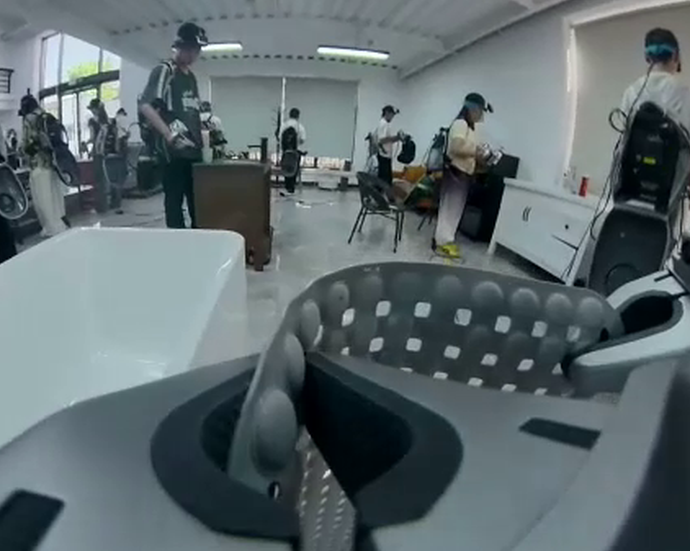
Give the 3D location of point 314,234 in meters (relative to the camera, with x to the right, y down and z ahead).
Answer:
(-0.305, -0.417, 2.502)

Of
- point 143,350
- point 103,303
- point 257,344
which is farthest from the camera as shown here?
point 257,344

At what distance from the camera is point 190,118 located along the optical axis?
1220 mm

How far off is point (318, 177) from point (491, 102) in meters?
3.612

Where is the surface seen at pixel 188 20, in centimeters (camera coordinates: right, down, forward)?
(-214.5, -373.2, 196.5)

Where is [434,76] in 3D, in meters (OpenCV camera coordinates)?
(1.769, -3.434, 3.543)

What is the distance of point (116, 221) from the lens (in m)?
2.130

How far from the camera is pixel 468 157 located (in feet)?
6.501

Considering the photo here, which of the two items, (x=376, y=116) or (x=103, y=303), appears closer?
(x=103, y=303)

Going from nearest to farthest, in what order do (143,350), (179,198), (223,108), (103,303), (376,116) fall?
(103,303) < (143,350) < (179,198) < (223,108) < (376,116)

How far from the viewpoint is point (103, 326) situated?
26.56 inches

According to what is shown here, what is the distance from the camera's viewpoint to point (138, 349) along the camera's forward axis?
75.3 cm

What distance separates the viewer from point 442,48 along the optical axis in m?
3.006

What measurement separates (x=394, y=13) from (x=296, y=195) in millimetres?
3296

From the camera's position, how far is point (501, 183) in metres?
2.521

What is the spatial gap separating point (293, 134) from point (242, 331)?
3.823 meters

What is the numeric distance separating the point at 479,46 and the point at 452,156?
91.92 inches

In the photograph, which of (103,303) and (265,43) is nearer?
(103,303)

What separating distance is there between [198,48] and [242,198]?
1082mm

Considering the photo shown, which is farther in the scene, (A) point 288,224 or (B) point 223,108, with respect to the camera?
(B) point 223,108

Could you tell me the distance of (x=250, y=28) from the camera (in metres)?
2.498

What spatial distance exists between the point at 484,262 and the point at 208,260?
2.394m

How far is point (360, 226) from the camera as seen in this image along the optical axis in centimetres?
283.0
